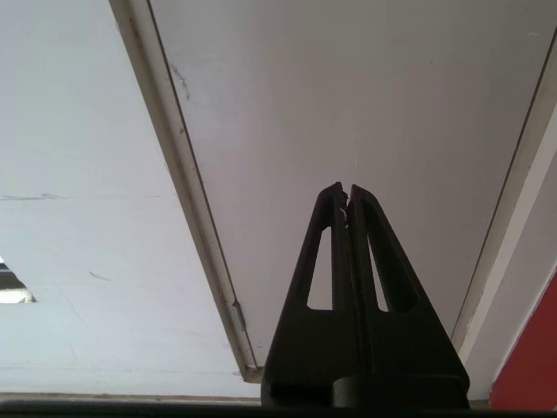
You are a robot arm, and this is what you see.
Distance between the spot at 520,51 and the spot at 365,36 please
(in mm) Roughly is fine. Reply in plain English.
The spot at 520,51 and the spot at 365,36 sit about 202mm from each other.
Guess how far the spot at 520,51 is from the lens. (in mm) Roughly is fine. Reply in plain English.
The spot at 520,51 has a depth from the camera of 461mm.
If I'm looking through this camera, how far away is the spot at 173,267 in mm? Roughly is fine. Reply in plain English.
The distance between the camera and the spot at 173,267 comes out to 769mm.
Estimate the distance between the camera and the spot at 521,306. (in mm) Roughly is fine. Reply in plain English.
The z-distance from the camera to the spot at 521,306 is 721mm.
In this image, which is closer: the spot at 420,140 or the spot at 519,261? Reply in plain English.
Between the spot at 519,261 and the spot at 420,140, the nearer to the camera turns out to be the spot at 420,140.
